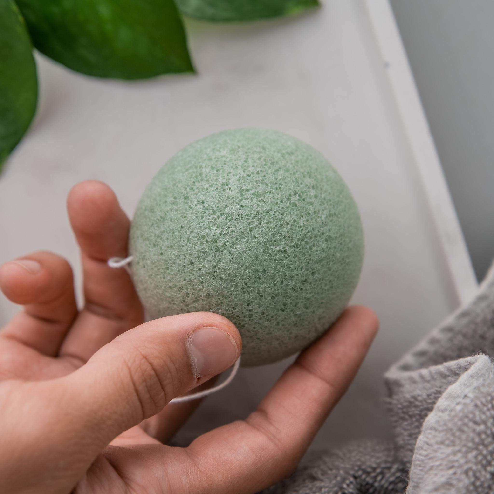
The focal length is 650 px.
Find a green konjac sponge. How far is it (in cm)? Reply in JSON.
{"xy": [250, 239], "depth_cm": 19.8}
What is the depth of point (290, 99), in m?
0.286
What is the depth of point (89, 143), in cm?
29.1
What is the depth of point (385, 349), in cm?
28.9
